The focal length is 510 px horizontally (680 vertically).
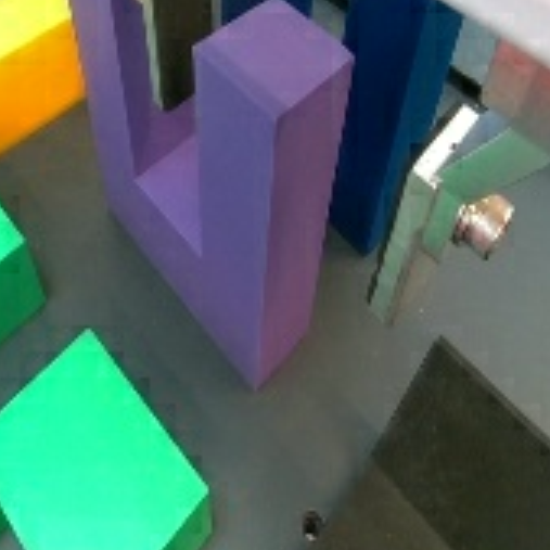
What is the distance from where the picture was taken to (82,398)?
0.516 ft

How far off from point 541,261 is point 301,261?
13.4 centimetres

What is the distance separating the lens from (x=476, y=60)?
0.951ft

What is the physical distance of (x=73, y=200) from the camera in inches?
9.30

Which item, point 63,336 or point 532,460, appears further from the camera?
point 63,336

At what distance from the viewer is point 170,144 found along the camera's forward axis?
20.4 centimetres

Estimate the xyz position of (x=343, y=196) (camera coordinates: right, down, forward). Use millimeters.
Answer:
(30, -26, 227)

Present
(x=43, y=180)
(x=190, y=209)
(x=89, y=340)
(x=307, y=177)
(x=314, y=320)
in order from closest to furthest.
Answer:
(x=307, y=177), (x=89, y=340), (x=190, y=209), (x=314, y=320), (x=43, y=180)

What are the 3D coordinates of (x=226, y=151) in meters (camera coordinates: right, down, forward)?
(-0.014, -0.026, 0.140)

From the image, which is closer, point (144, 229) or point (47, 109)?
point (144, 229)

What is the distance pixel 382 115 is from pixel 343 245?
0.189 feet

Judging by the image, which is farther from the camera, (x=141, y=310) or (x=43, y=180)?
(x=43, y=180)

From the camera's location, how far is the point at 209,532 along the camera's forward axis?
0.17 m

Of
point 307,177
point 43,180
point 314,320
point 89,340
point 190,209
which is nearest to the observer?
point 307,177

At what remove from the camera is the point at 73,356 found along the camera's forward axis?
0.538 feet

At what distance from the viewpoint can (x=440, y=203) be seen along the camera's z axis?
0.357 feet

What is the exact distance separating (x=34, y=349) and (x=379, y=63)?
0.15 metres

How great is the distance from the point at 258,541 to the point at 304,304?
6.5 cm

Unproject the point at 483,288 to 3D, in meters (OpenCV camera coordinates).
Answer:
(0.092, 0.004, 0.231)

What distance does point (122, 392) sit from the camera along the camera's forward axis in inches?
6.27

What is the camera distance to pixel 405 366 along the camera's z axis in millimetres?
209

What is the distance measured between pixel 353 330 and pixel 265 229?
84mm

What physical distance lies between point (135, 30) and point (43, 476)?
10.9 centimetres
